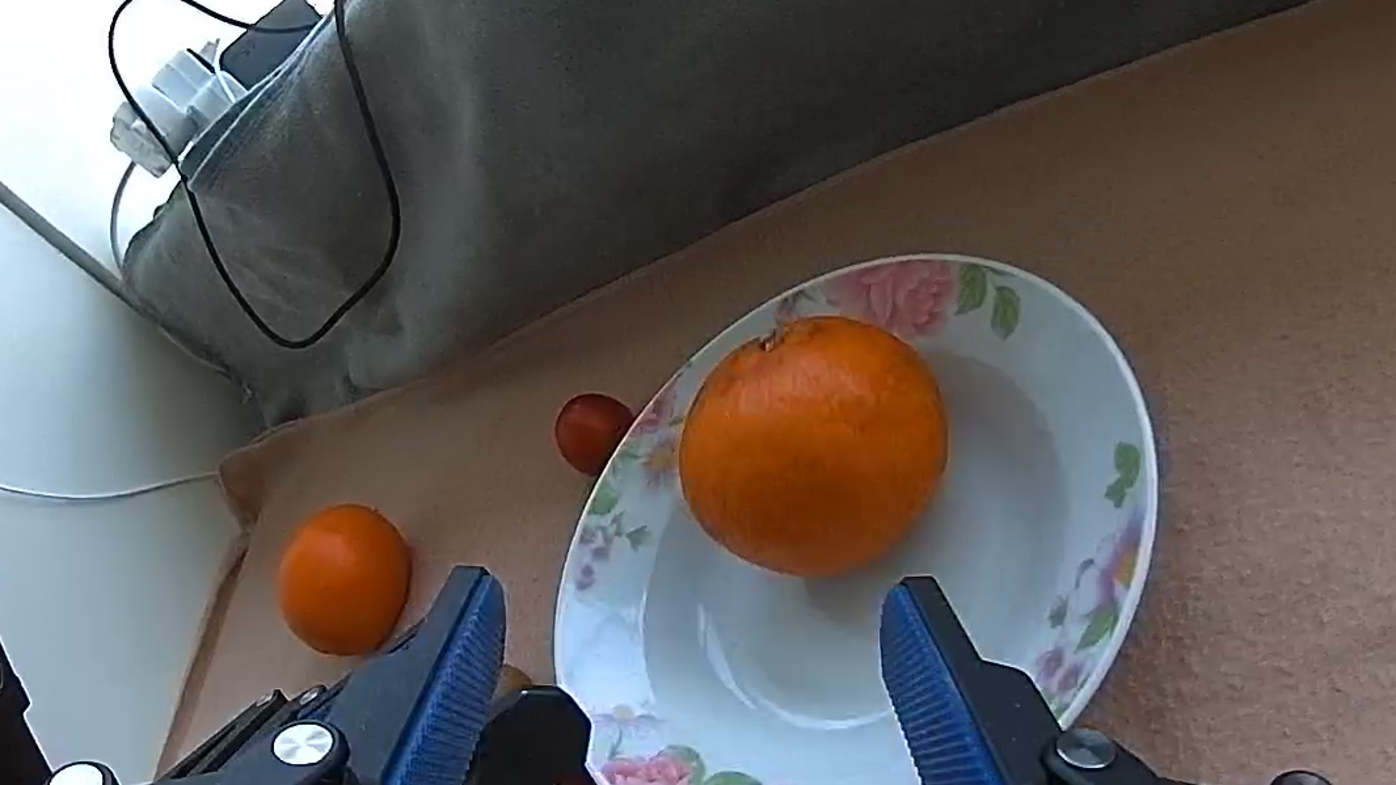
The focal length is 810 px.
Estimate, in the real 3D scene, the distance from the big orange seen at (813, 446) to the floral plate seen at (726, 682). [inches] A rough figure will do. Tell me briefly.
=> About 3 in apart.
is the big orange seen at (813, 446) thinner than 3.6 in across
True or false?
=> true
